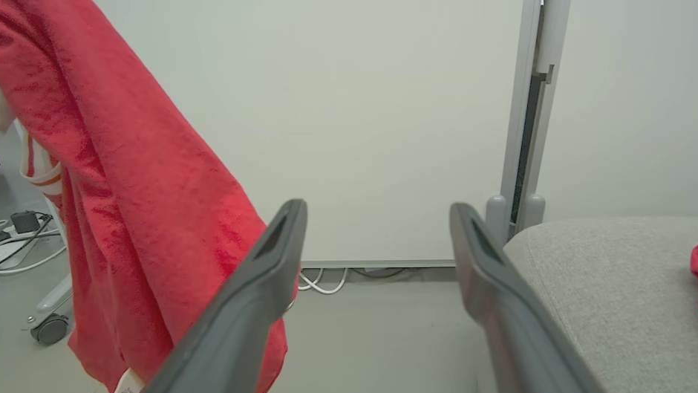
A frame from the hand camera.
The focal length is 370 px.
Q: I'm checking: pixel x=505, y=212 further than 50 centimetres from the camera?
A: yes
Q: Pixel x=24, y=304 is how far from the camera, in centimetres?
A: Roughly 92.5 centimetres from the viewpoint.
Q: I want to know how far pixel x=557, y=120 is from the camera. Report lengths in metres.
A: 0.650 metres or so.
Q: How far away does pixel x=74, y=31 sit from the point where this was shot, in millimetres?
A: 169 millimetres from the camera.
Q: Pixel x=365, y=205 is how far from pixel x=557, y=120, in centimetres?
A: My estimate is 41.2 centimetres.
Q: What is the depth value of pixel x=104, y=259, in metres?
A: I'd say 0.197 metres.
